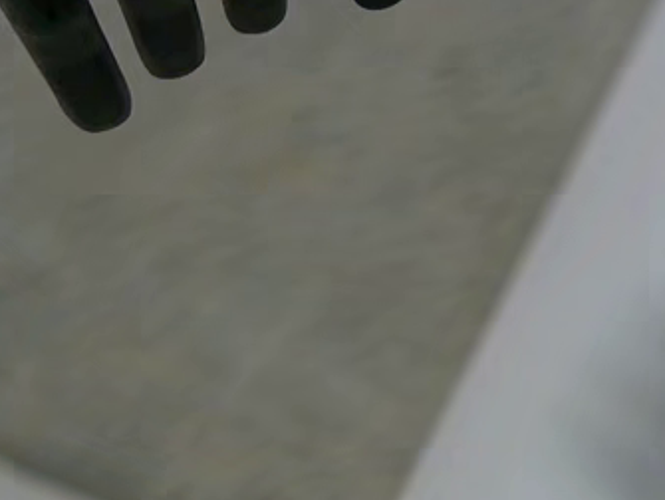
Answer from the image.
### Q: distance between pixel (x=394, y=346) and pixel (x=302, y=479)? (Unit: centimeters)
Approx. 11.0 cm

### Find the depth of pixel (x=592, y=12). (Unit: centimeters)
Approx. 50.9 cm

### What depth would a depth sensor at the camera report for pixel (x=394, y=346)? (Unit: centimeters)
Approx. 52.1 cm

### If you measured straight from pixel (x=118, y=445) to pixel (x=515, y=191) with a ruler, what would you get? (Unit: centimeters)
Approx. 31.3 cm

### Distance from pixel (x=338, y=157) to pixel (x=96, y=495)? (Unit: centimeters)
Approx. 27.5 cm

### Say whether pixel (x=515, y=191) is located less than 90 cm from the camera that shot this. Reply YES or NO.
YES

### What's the distance to pixel (x=118, y=445) from the camera position? (Unit: centimeters)
Approx. 52.0 cm

### How much distance separates the camera from pixel (x=96, y=495)? (Unit: centimeters)
Approx. 52.2 cm

